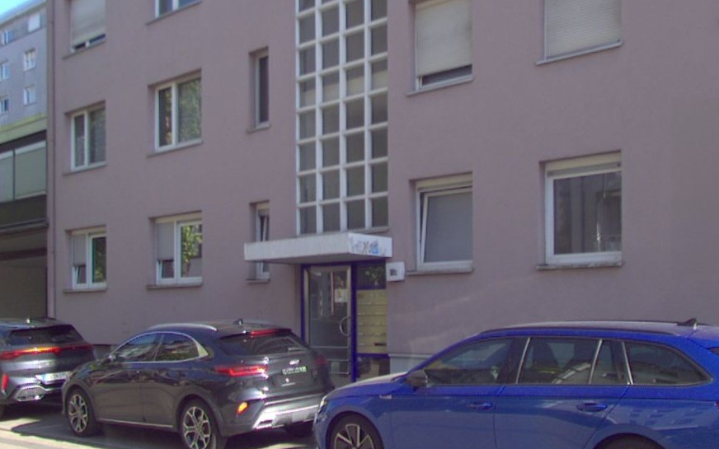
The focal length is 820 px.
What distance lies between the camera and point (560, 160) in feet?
37.7

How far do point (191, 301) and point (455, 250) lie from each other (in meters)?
6.09

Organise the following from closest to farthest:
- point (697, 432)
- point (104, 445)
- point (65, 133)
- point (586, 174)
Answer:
point (697, 432), point (104, 445), point (586, 174), point (65, 133)

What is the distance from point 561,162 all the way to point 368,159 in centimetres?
548

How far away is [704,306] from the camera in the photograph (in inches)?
392

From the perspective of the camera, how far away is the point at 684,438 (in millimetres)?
5714

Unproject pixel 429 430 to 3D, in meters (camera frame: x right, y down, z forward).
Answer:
(0.60, 1.74, 7.05)

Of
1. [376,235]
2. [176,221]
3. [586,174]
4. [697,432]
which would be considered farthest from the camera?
[176,221]

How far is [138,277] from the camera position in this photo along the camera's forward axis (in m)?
17.4

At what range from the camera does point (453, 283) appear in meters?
12.3

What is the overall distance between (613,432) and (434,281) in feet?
21.4

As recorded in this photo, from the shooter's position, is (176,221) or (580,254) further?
(176,221)

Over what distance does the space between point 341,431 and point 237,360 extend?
2.05 meters

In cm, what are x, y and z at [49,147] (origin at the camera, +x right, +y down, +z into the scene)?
(-917, -220, 2435)

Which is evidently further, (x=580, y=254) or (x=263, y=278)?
(x=263, y=278)

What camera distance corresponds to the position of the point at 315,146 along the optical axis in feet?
48.4

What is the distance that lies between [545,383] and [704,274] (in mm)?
4459

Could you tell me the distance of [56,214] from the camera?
1972 cm

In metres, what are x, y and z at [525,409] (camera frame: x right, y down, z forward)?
(1.32, 1.43, 6.48)

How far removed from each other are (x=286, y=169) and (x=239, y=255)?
1.89 metres

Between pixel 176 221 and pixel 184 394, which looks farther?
pixel 176 221

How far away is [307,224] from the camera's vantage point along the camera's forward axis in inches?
587

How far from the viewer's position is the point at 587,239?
44.9 ft
